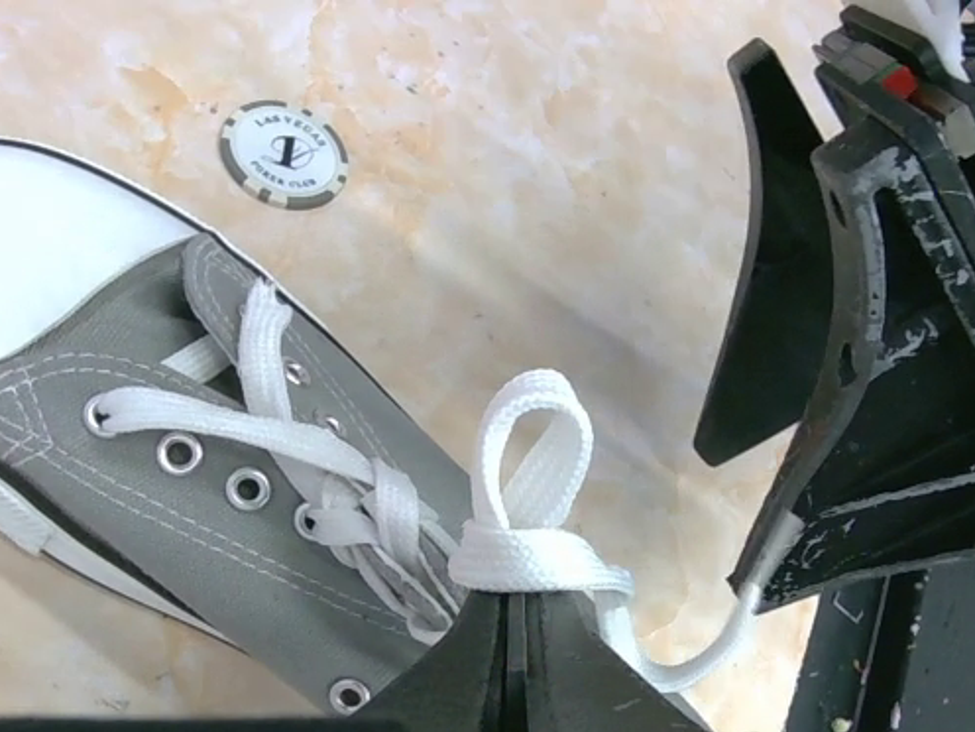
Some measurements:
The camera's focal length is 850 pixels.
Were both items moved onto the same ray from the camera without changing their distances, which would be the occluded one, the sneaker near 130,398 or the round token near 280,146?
the round token
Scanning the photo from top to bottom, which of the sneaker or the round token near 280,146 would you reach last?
the sneaker
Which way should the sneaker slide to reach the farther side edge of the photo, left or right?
right
